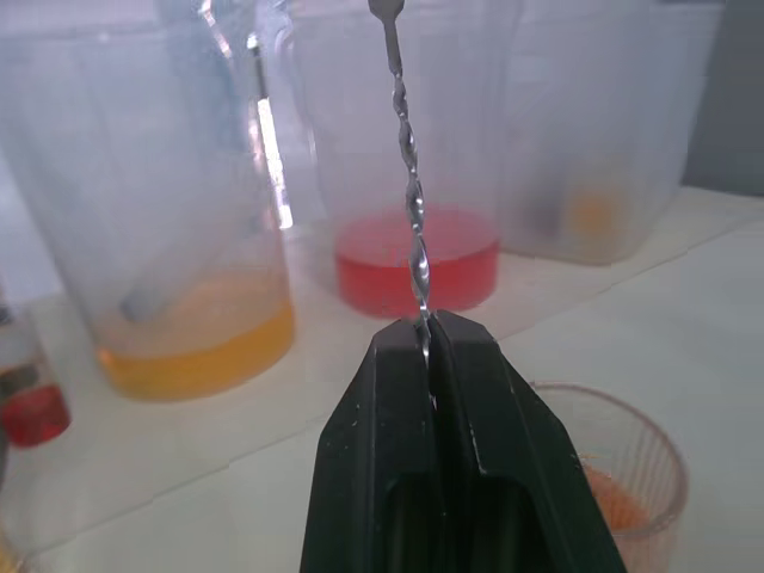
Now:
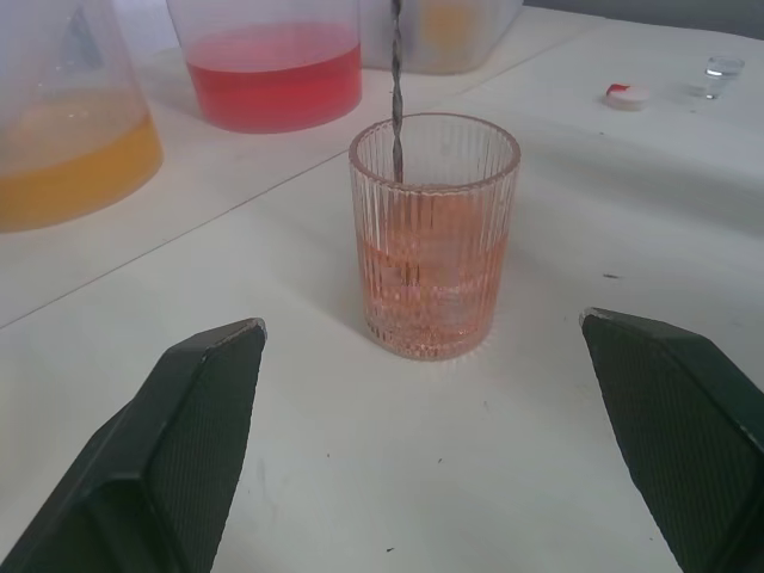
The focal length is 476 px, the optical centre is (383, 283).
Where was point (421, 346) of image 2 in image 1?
out of view
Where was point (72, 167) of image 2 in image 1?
[215, 351]
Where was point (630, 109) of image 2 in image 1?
out of view
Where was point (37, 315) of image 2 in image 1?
[149, 507]
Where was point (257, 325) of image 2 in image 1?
on the gripper
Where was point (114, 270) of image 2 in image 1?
[228, 463]
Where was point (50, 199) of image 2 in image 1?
[191, 379]
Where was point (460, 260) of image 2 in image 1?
out of view
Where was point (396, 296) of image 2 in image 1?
out of view
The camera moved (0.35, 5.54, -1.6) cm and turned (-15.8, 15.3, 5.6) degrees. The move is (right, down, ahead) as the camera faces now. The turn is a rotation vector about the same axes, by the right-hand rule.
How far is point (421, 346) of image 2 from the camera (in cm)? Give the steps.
In image 1: out of view, so can't triangulate
Estimated depth ≈ 21.6 cm
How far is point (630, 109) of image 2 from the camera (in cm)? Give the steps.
In image 1: out of view, so can't triangulate
Estimated depth ≈ 43.0 cm
